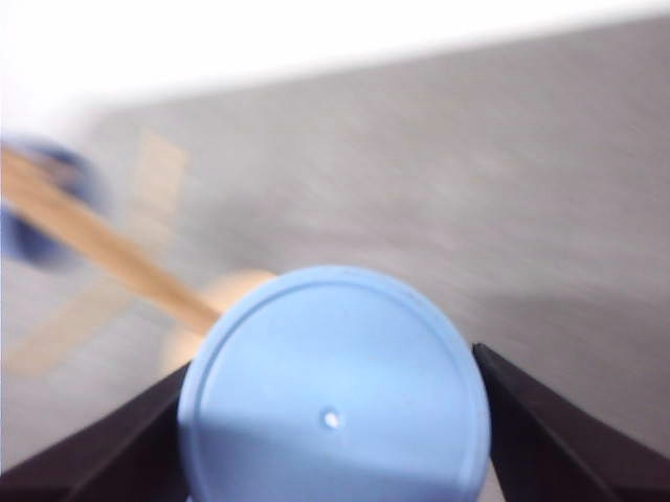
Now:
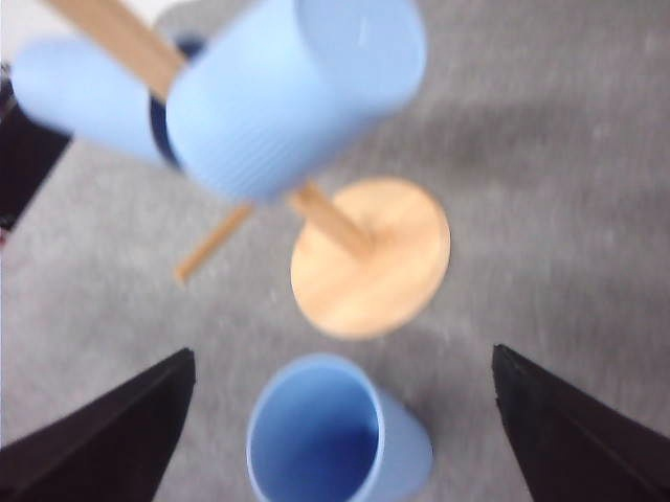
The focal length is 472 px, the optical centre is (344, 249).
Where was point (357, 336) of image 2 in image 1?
hidden
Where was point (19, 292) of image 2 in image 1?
out of view
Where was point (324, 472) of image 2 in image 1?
out of view
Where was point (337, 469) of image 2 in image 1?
out of view
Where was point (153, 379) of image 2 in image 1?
on the gripper
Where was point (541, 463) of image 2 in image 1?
on the gripper
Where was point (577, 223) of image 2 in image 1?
hidden
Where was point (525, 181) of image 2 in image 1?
hidden
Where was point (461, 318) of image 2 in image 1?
hidden
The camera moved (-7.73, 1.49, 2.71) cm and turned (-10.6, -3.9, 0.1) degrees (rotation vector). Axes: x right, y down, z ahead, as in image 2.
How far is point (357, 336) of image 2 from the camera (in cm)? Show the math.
Same point in image 1: hidden, so can't triangulate
Estimated depth ≈ 38.1 cm
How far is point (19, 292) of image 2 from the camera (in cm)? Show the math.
Same point in image 1: out of view, so can't triangulate
Estimated depth ≈ 69.4 cm
